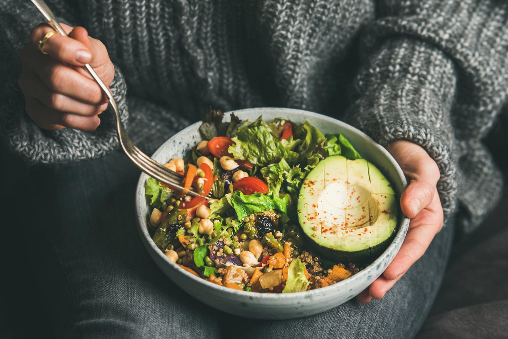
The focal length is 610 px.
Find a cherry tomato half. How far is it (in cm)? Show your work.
Pixel: (250, 185)
Endpoints: (232, 184), (267, 186)
Apparent span = sqrt((267 - 232)**2 + (186 - 184)**2) = 35 px
Real span ~ 2.8 cm
Depth = focal length * real span / apparent span = 610 * 2.8 / 35 = 48.8 cm
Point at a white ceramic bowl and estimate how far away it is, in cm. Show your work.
Pixel: (276, 301)
Endpoints: (152, 256), (402, 191)
Apparent span = sqrt((402 - 152)**2 + (256 - 191)**2) = 258 px
Real span ~ 18.0 cm
Depth = focal length * real span / apparent span = 610 * 18.0 / 258 = 42.6 cm
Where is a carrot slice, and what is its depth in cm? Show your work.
Pixel: (187, 180)
Endpoints: (180, 198), (193, 165)
Apparent span = sqrt((193 - 180)**2 + (198 - 165)**2) = 35 px
Real span ~ 2.7 cm
Depth = focal length * real span / apparent span = 610 * 2.7 / 35 = 47.1 cm
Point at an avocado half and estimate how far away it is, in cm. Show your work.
Pixel: (347, 209)
Endpoints: (324, 159), (371, 261)
Apparent span = sqrt((371 - 324)**2 + (261 - 159)**2) = 112 px
Real span ~ 8.5 cm
Depth = focal length * real span / apparent span = 610 * 8.5 / 112 = 46.3 cm
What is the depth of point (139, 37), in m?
0.558
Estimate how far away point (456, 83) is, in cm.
59.0
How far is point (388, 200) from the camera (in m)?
0.463
